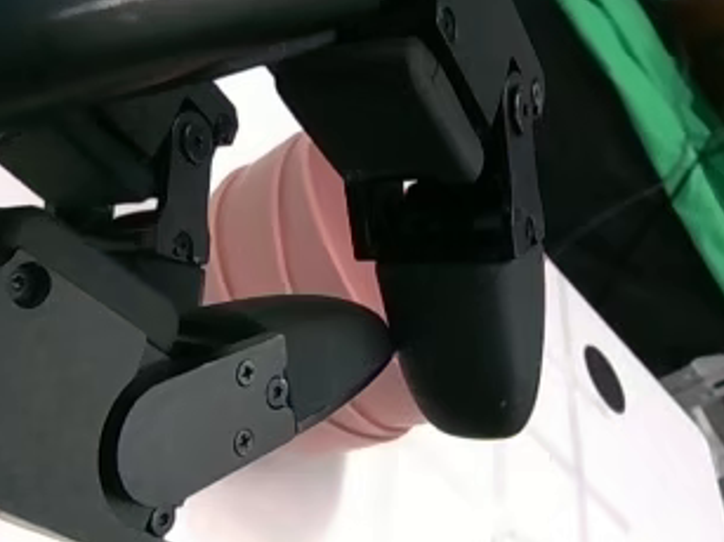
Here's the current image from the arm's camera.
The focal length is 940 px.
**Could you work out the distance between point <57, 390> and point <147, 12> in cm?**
The distance of point <57, 390> from point <147, 12> is about 4.1 cm.

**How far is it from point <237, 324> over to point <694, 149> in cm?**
The distance from point <237, 324> to point <694, 149> is 96.4 cm.

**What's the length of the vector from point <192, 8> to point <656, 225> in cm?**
Going straight from point <192, 8> to point <656, 225> covers 102.1 cm.

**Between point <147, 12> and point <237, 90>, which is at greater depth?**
Comparing point <147, 12> with point <237, 90>, the object at greater depth is point <237, 90>.

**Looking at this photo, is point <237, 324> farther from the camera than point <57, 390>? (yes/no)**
Yes

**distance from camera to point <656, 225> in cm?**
The range from the camera to point <656, 225> is 103.3 cm.

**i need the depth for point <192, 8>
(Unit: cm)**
Point <192, 8> sits 7.3 cm from the camera.

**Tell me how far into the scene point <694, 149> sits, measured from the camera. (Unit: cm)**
Seen from the camera, point <694, 149> lies at a depth of 99.9 cm.

